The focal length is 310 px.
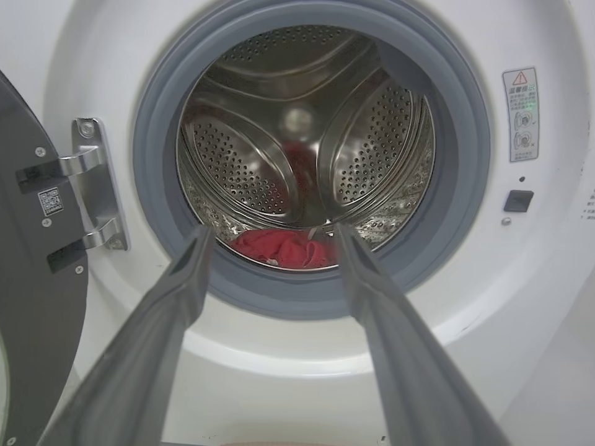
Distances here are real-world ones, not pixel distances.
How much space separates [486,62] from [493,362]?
1.150ft

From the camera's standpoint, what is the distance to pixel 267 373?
40.5cm

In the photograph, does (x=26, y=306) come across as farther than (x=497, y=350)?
No

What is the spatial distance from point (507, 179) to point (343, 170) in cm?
43.0

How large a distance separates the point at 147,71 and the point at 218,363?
347mm

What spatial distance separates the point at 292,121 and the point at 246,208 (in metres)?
0.24

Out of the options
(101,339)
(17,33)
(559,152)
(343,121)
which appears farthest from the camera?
(343,121)

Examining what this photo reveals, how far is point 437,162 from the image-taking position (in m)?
0.33

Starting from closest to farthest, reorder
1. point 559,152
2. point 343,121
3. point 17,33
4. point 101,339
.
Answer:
1. point 17,33
2. point 559,152
3. point 101,339
4. point 343,121

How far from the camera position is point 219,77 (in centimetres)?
59.6

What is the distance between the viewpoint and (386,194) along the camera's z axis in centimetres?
71.4

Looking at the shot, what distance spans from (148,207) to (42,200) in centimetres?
9.4

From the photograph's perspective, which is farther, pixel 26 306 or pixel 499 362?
pixel 499 362

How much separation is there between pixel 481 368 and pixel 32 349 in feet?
1.61

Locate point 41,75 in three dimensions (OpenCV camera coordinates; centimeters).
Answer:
(-21.2, -12.2, 23.2)

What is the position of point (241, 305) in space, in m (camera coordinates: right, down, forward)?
(-0.069, 0.101, 0.373)

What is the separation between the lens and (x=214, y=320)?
388 mm

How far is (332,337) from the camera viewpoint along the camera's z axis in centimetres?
40.0

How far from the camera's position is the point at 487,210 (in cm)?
31.5

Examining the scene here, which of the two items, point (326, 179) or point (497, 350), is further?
point (326, 179)

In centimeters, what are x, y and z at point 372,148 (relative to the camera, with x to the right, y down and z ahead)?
(16.7, -16.7, 69.4)

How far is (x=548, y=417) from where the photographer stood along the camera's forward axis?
1.989 ft

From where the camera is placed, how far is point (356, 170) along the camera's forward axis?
713 millimetres
